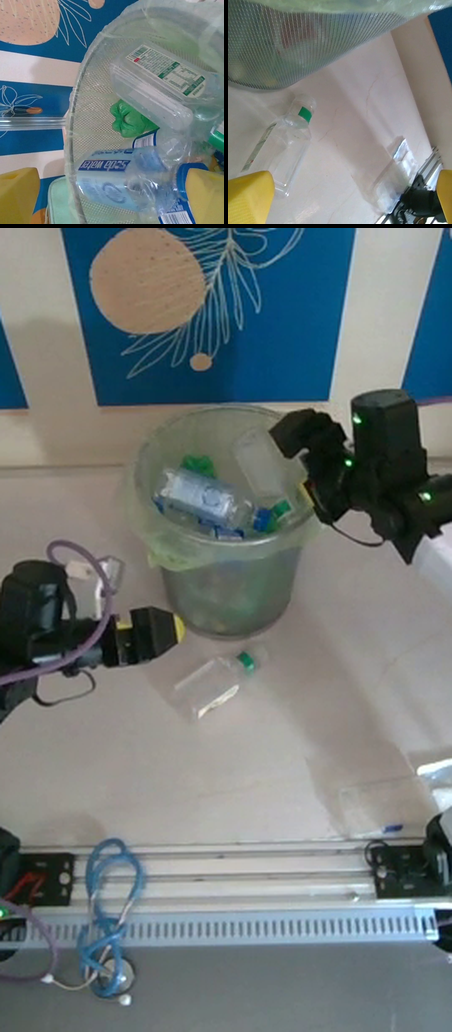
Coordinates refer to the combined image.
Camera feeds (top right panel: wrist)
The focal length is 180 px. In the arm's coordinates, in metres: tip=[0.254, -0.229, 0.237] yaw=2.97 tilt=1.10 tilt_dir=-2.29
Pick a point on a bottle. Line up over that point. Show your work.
Bottle: pixel (288, 149)
Where the gripper would land: (234, 187)
Gap right in the picture ~ 0.039 m
Gap up in the picture ~ 0.046 m
Picture right, in the arm's axes = (cos(yaw), sin(yaw)) = (cos(2.97), sin(2.97)) = (-0.985, 0.171)
Picture up, in the arm's axes = (-sin(yaw), cos(yaw)) = (-0.171, -0.985)
Move = gap right * picture right + gap up * picture up = 0.039 * (-0.985, 0.171) + 0.046 * (-0.171, -0.985) = (-0.046, -0.039) m
New position = tip + move = (0.254, -0.229) + (-0.046, -0.039) = (0.208, -0.268) m
Distance to move = sqrt((-0.046)**2 + (-0.039)**2) = 0.060 m
Lined up before moving (within 0.02 m)? 0.060 >= 0.02, so no
